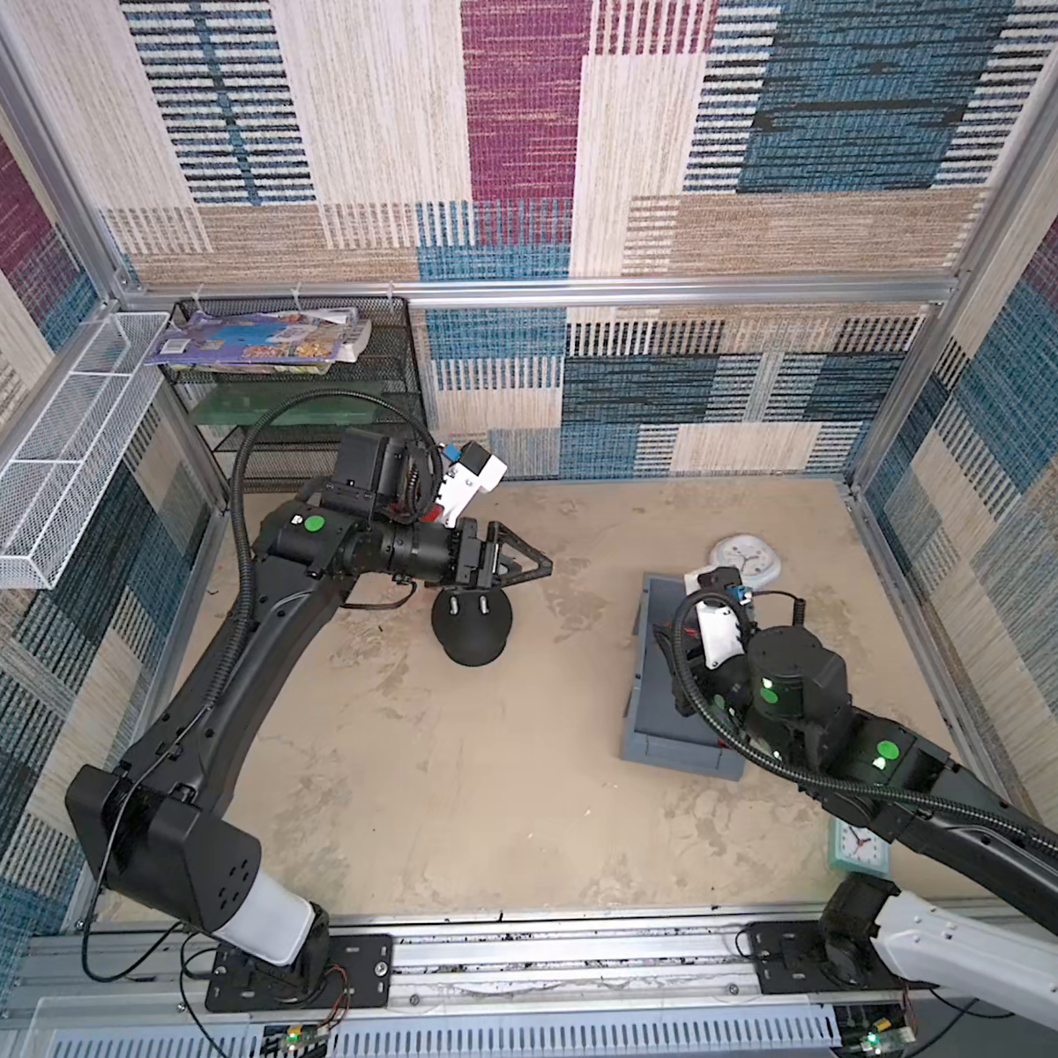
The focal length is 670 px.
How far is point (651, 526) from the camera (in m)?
1.176
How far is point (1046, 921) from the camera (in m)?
0.462
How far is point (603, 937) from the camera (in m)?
0.787
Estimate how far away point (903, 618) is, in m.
1.071
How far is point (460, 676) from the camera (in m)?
0.996
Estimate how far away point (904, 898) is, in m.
0.648
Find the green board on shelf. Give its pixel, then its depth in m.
(246, 403), 1.000 m
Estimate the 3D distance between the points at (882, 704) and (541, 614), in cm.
50.8
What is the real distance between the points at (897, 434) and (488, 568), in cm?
90.5
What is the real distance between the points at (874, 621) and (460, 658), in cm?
65.6
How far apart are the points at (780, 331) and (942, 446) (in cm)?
30.6
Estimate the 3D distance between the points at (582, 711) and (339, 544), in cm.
54.2
